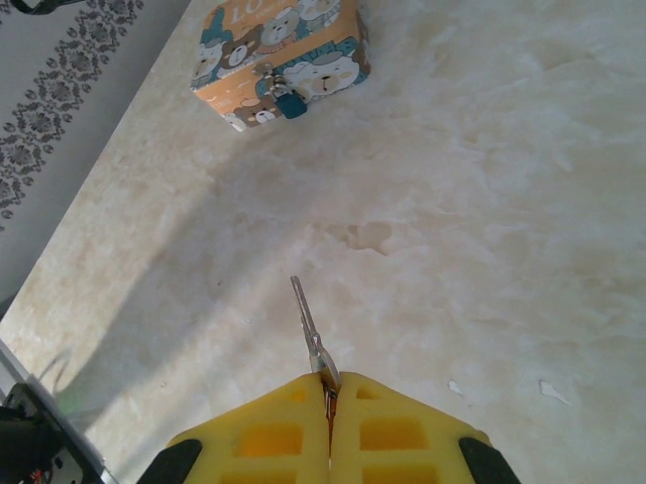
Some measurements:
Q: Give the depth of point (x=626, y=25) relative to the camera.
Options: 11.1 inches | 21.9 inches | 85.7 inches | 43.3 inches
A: 11.1 inches
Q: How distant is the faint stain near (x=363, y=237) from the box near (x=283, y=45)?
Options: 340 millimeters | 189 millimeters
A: 189 millimeters
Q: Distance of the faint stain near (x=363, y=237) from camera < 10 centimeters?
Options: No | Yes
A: No
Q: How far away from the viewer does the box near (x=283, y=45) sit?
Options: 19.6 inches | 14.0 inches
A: 14.0 inches
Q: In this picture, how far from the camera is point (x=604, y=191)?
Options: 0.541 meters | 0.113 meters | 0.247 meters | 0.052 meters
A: 0.247 meters
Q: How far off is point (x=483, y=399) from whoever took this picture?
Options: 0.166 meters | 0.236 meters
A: 0.236 meters
